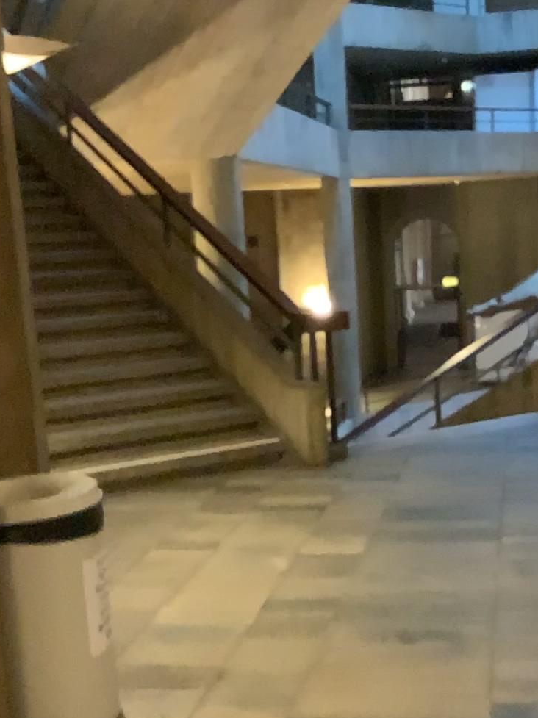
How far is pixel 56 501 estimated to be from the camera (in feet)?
11.4

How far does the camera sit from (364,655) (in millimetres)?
3924

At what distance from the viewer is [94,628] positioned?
11.6 ft

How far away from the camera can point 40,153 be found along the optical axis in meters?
4.64

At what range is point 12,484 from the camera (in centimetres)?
350

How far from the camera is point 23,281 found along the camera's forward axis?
4108 millimetres
